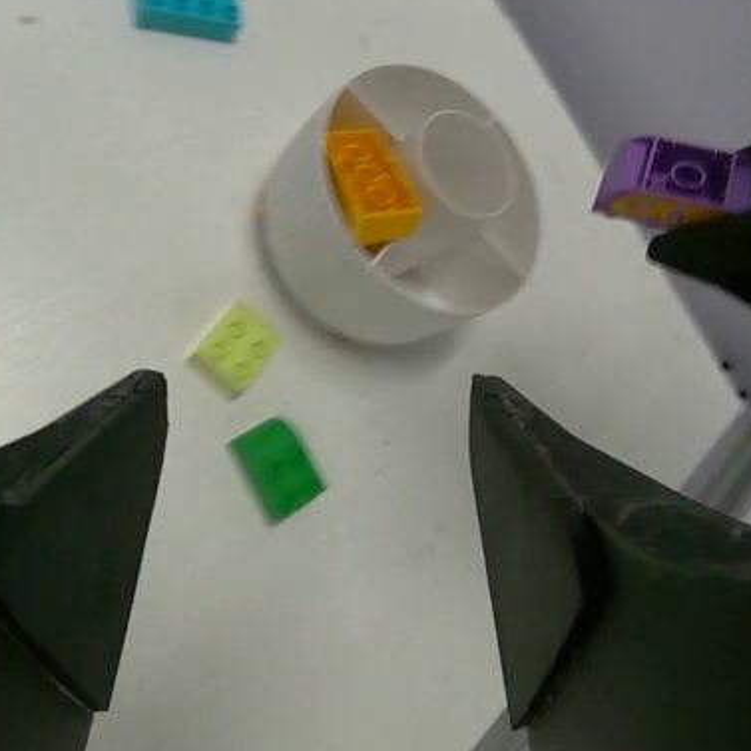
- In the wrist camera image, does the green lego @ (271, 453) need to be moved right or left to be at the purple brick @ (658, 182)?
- Right.
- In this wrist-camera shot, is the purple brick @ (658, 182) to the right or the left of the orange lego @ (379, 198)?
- Right.
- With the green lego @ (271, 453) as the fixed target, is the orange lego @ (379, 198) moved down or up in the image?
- Down.
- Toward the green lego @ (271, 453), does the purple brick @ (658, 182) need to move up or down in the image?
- Down.
